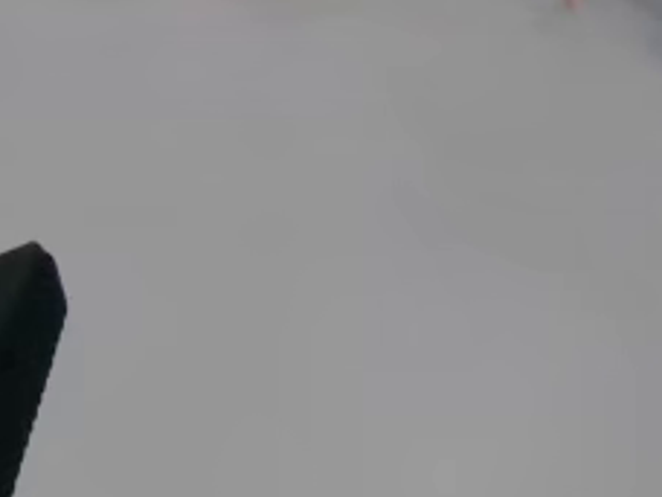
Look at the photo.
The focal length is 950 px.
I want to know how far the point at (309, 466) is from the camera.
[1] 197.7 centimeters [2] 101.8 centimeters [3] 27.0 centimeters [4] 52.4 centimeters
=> [3]
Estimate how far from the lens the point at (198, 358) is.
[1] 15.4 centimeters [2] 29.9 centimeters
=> [2]
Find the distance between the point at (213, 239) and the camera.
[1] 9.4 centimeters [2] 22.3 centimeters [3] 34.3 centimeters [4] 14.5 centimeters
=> [3]
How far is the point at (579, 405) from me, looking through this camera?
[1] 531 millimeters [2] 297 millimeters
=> [2]
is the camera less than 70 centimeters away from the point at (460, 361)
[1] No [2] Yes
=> [2]
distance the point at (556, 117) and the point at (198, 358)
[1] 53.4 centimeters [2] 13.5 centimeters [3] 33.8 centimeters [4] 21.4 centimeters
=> [4]
